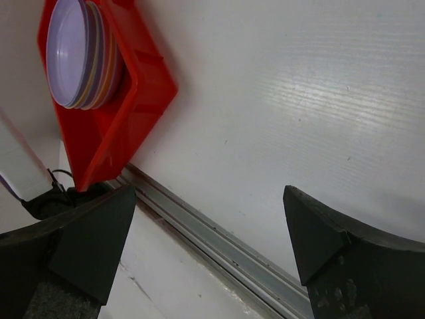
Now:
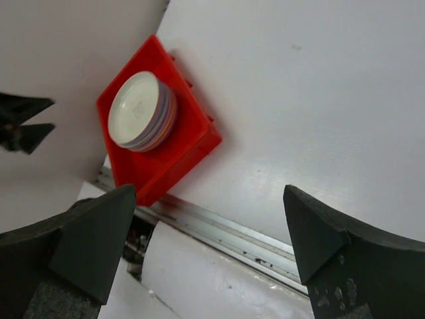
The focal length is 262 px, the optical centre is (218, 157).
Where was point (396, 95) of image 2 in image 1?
out of view
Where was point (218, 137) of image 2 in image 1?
[171, 86]
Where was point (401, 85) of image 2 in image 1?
out of view
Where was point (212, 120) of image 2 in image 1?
[161, 58]
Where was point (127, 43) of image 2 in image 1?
out of view
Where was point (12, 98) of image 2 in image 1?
out of view
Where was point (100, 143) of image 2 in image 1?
hidden
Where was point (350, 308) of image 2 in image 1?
on the gripper
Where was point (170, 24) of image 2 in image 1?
out of view
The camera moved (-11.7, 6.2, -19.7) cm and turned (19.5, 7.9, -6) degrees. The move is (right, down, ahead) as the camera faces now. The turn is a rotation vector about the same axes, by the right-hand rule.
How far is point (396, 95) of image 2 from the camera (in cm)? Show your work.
Same point in image 1: out of view, so can't triangulate
Depth by eye: about 41.1 cm
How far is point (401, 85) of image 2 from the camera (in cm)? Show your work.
Same point in image 1: out of view, so can't triangulate
Depth by eye: about 41.1 cm
